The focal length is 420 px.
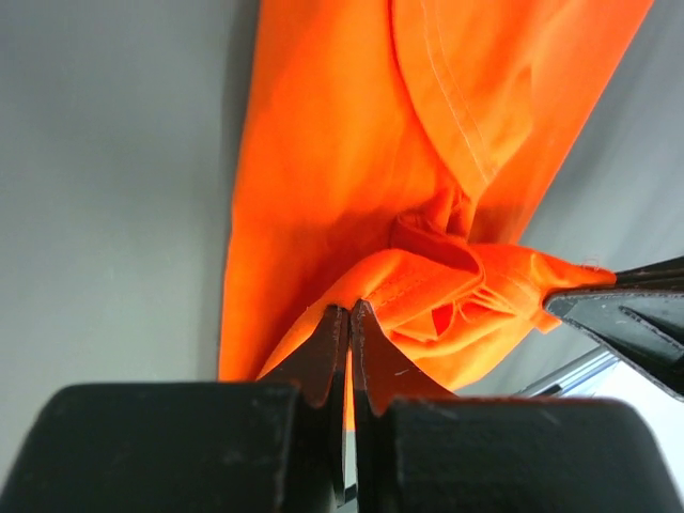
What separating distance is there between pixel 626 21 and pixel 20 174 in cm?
26.1

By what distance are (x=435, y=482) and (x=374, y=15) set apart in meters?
0.138

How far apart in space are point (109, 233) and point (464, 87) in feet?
0.459

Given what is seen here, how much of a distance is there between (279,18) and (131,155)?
0.200 ft

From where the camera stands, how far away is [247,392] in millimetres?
34

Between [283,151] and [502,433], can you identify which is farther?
[283,151]

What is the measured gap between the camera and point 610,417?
32 mm

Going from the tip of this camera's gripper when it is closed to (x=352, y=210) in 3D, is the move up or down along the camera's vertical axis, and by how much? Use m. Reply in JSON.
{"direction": "up", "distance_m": 0.039}

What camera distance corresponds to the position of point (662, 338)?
211 millimetres

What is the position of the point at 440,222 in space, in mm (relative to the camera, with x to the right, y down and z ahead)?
(44, -16, 196)

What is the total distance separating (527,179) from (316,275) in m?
0.138

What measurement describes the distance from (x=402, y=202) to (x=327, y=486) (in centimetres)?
13.7

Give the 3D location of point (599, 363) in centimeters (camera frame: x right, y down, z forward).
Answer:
(40.8, 17.3, 67.1)

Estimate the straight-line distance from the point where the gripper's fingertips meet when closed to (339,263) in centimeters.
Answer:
4.4

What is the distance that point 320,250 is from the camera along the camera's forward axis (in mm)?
180

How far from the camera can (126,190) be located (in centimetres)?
13.4

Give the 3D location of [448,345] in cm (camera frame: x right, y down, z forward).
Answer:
(5.2, 4.6, 21.5)

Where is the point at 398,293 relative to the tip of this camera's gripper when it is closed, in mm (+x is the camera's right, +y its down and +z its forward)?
(19, -5, 15)

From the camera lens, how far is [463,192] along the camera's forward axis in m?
0.193

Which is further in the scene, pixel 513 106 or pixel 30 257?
pixel 513 106

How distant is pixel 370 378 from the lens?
80mm

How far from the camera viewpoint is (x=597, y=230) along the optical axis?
349 millimetres

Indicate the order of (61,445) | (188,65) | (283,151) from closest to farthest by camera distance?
(61,445), (188,65), (283,151)

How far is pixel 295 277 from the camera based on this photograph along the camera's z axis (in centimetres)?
18.2

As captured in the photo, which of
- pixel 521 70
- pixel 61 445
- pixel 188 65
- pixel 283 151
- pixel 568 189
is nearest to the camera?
pixel 61 445

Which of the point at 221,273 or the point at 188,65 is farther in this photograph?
the point at 221,273

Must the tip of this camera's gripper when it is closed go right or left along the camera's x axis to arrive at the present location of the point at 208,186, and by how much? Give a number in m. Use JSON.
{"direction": "left", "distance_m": 0.050}
